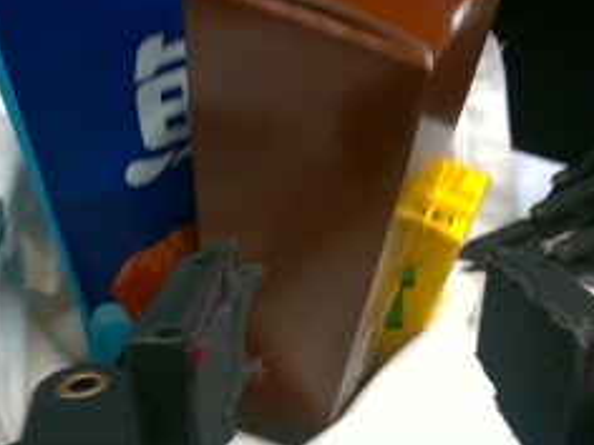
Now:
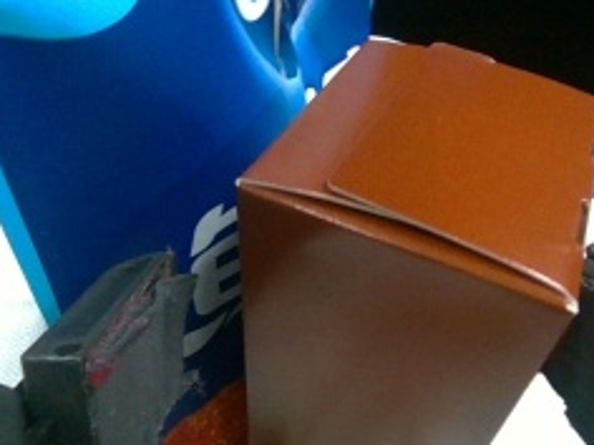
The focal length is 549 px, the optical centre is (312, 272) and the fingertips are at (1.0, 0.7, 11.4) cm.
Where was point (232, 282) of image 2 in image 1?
[179, 120]
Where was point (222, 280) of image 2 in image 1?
[168, 118]
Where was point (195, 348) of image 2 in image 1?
[143, 180]
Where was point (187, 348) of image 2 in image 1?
[135, 179]
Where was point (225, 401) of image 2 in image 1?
[177, 247]
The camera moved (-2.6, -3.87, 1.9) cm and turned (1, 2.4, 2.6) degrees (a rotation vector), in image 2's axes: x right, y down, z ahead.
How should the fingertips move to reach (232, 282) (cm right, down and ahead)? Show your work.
Match in image 1: (179, 120)
Lens distortion: small
With the camera's turn undone = (179, 120) rotated by (-1, -2.4, -2.6) degrees = (148, 135)
Parallax in y = 135 - 282 = -147 px
Pixels from centre = 135 - 272 = -137 px
Depth = (focal length * move down - pixels from centre * move ahead) / parallax = (549 * (-3.87) - (-137) * 1.9) / (-147) = (-2124.63 - (-260.3)) / (-147) = -1864.33 / (-147) = 12.7 cm
Right of the camera = (x - centre x) * depth / focal length = (232 - 312) * 12.7 / 549 = -1.9 cm
Down from the camera = (y - centre y) * depth / focal length = (282 - 272) * 12.7 / 549 = 0.2 cm
From the fingertips = (right, down, depth) - fingertips = (-1.9, 0.2, 12.7) - (1.0, 0.7, 11.4) = (-2.9, -0.5, 1.3) cm
Between the fingers? maybe
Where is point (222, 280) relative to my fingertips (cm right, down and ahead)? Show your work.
Match in image 1: (168, 118)
Lens distortion: small
With the camera's turn undone = (168, 118) rotated by (-1, -2.4, -2.6) degrees = (137, 134)
Parallax in y = 134 - 280 = -146 px
Pixels from centre = 134 - 272 = -138 px
Depth = (focal length * move down - pixels from centre * move ahead) / parallax = (549 * (-3.87) - (-138) * 1.9) / (-146) = (-2124.63 - (-262.2)) / (-146) = -1862.43 / (-146) = 12.8 cm
Right of the camera = (x - centre x) * depth / focal length = (222 - 312) * 12.8 / 549 = -2.1 cm
Down from the camera = (y - centre y) * depth / focal length = (280 - 272) * 12.8 / 549 = 0.2 cm
From the fingertips = (right, down, depth) - fingertips = (-2.1, 0.2, 12.8) - (1.0, 0.7, 11.4) = (-3.1, -0.5, 1.4) cm
Between the fingers? maybe
